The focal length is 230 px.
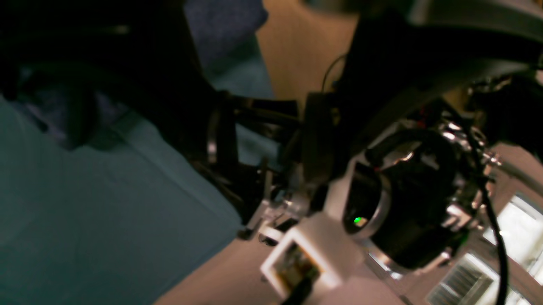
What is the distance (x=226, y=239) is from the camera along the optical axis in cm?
44.4

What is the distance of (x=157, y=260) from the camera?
36.1cm

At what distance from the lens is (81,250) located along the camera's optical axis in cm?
27.1

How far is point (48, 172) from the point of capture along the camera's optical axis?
0.207 m

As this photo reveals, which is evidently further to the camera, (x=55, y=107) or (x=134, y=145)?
(x=134, y=145)

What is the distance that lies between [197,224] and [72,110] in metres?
0.250

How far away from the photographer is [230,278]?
0.537m

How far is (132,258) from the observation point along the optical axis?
32.6 cm

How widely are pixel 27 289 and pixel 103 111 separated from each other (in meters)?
0.255

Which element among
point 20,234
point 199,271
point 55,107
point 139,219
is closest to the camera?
point 55,107

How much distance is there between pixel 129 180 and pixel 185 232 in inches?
5.67

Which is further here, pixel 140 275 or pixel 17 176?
pixel 140 275

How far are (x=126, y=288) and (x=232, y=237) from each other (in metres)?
0.181

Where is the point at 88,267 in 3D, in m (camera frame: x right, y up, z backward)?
(-0.232, -0.147, -0.291)

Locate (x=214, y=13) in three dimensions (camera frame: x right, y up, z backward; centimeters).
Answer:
(-4.7, 11.7, -19.2)

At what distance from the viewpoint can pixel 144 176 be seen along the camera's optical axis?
0.878 feet

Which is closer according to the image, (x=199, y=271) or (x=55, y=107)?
(x=55, y=107)

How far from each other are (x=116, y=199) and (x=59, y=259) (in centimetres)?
9.6

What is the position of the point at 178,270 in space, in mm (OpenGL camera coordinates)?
(-163, -208, -406)

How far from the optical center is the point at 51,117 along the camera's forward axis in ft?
0.536

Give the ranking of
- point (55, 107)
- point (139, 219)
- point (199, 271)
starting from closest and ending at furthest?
1. point (55, 107)
2. point (139, 219)
3. point (199, 271)

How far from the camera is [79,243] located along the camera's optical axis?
26.5 centimetres

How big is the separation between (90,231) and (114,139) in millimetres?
125
